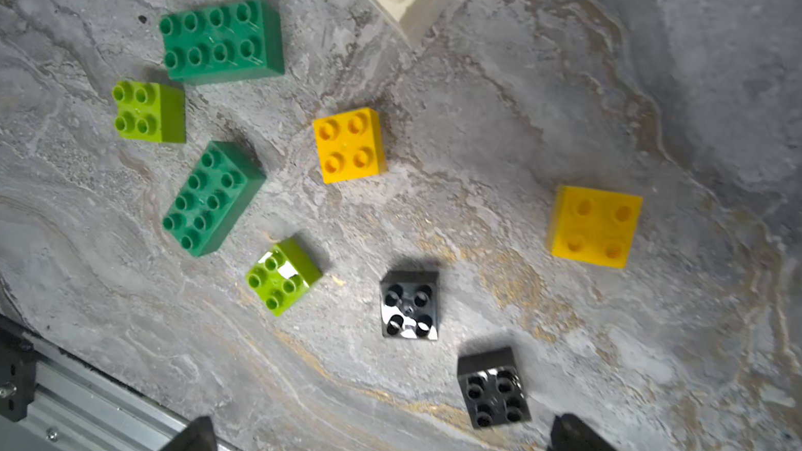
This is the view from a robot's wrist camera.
| the lime brick at (282, 275) - width | 1.4 inches. |
| the lime brick at (282, 275) distance to camera | 8.0 inches. |
